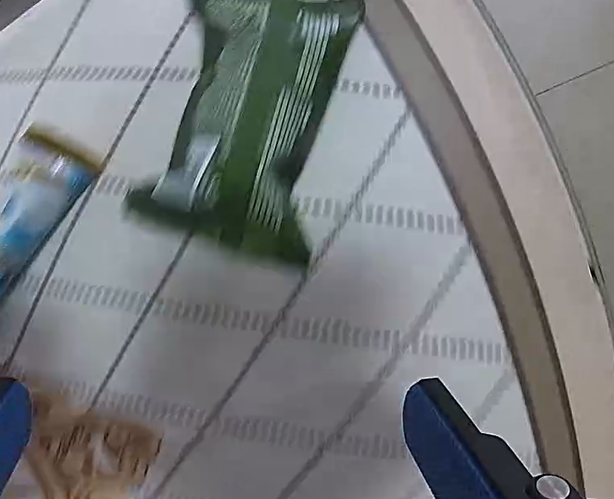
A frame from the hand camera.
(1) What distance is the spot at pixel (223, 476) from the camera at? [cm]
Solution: 23.7
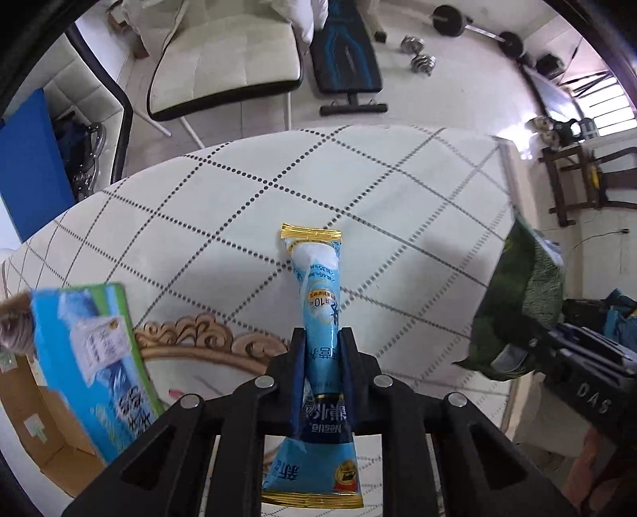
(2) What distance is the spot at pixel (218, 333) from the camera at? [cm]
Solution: 18.5
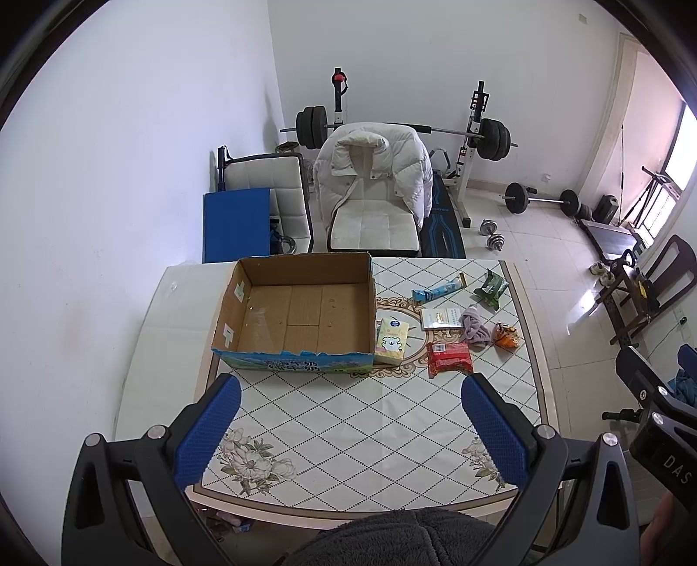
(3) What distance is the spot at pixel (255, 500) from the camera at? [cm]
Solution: 40.3
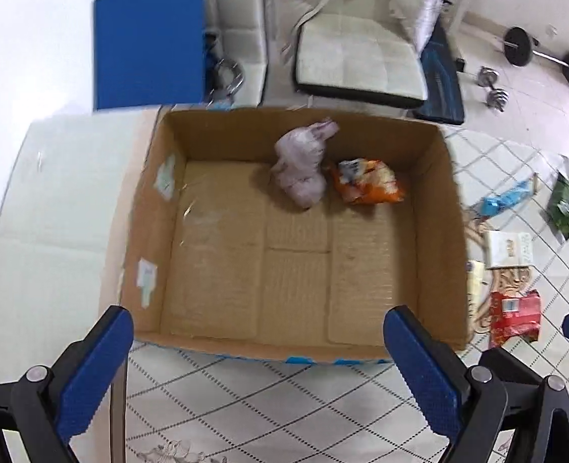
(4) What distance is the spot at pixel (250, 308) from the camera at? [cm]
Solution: 35.7
